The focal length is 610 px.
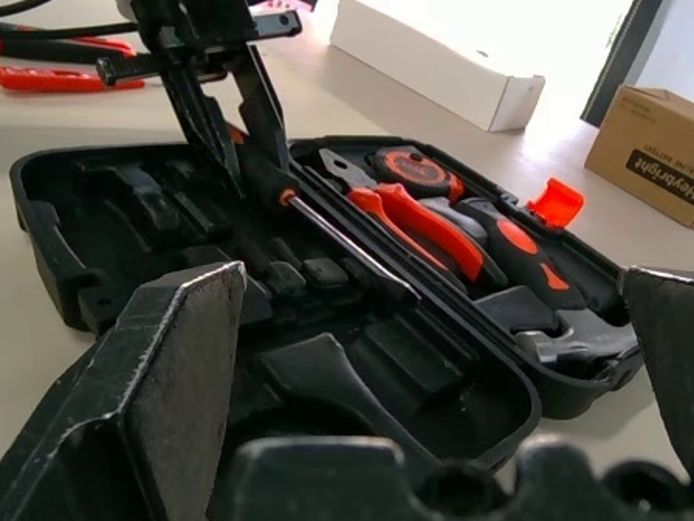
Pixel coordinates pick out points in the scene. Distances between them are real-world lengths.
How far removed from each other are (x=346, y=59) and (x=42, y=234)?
566 mm

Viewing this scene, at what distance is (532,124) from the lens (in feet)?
2.355

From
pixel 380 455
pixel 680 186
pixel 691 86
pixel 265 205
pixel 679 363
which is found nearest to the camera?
pixel 380 455

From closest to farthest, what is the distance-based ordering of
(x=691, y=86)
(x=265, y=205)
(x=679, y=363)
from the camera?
(x=679, y=363) < (x=265, y=205) < (x=691, y=86)

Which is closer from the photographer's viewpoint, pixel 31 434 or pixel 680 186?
pixel 31 434

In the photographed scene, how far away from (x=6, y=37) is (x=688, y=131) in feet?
1.838

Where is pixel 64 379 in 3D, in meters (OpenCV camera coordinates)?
(-0.029, 0.012, 0.065)

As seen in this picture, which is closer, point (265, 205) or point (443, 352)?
point (443, 352)

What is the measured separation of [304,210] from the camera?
0.305 m

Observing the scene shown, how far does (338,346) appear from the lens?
0.769ft

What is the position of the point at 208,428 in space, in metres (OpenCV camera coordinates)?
(-0.018, 0.022, 0.081)

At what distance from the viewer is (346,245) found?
0.288m

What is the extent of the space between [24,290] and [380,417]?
159mm

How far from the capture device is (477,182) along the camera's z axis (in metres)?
0.420

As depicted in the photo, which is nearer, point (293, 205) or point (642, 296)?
point (642, 296)

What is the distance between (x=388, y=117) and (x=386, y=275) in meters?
0.353

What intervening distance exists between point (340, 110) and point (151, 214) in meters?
0.329

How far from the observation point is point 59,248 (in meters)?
0.246

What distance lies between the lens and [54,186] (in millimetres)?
302

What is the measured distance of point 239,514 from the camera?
0.153 feet

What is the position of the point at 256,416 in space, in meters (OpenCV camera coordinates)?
(-0.030, 0.051, 0.203)

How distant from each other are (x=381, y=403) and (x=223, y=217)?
5.10 inches

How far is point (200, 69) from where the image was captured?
1.080 ft
